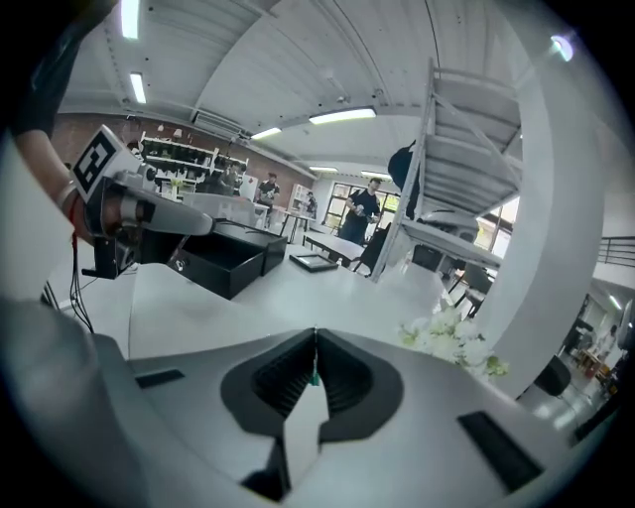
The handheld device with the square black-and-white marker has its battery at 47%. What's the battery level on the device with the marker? 47%
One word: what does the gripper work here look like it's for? Manipulation
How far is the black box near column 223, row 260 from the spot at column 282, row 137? The distance is about 5.01 metres.
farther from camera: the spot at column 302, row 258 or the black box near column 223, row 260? It's the spot at column 302, row 258.
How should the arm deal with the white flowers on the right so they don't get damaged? Keep the arm clear of them, or touch them only lightly, since the petals look easy to crush.
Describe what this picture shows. A fisheye view from a gripper in a bright workshop-like room, with a white table holding an open black box, another gripper with a square marker at left, and people in the background.
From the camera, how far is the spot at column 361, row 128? Close to 2.54 metres.
